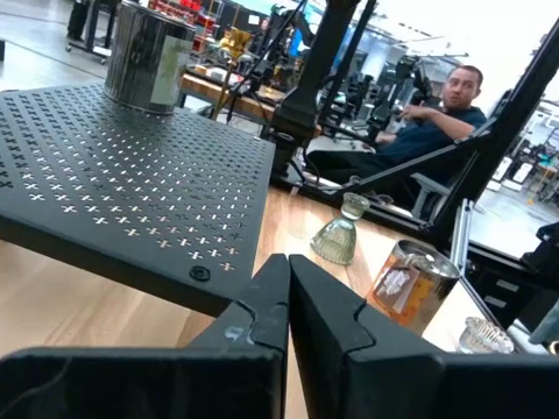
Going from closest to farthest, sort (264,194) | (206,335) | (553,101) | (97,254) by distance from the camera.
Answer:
(206,335) → (97,254) → (264,194) → (553,101)

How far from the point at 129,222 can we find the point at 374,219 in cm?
74.6

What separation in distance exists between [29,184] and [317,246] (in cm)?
47.4

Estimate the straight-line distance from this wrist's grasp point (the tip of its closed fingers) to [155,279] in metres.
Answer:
0.079

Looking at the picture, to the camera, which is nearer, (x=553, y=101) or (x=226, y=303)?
(x=226, y=303)

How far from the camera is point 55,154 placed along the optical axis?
0.703 feet

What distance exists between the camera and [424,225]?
0.882 meters

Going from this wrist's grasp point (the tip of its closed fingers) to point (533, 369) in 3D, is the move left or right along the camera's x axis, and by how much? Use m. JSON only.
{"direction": "right", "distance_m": 0.022}

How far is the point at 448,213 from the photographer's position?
82.3cm

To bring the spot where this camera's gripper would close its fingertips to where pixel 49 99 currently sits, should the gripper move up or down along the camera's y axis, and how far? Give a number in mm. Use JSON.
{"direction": "up", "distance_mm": 109}

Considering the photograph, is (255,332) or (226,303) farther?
(226,303)

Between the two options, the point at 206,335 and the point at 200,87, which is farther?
the point at 200,87

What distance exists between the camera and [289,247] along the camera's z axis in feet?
1.890

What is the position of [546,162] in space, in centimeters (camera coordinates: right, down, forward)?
(262.6, -46.4, 389.3)

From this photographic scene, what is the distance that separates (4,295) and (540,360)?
367 mm

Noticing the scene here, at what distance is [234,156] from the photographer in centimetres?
33.1

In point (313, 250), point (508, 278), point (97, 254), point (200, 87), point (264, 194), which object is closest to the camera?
point (97, 254)

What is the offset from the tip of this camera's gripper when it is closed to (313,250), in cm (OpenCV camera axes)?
(5.1, 4.6, 49.5)

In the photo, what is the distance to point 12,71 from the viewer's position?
281.9 cm

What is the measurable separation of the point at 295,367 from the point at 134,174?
219mm

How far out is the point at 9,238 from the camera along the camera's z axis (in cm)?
15.6

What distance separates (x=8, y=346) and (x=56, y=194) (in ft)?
0.524

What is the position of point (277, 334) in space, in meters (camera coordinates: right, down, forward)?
(0.000, 0.021, 0.064)

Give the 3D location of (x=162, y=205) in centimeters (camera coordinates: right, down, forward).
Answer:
(-6.7, -0.2, 21.0)

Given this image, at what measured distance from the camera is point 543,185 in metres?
3.923

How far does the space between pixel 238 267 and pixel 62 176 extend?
0.357ft

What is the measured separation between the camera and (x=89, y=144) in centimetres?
24.3
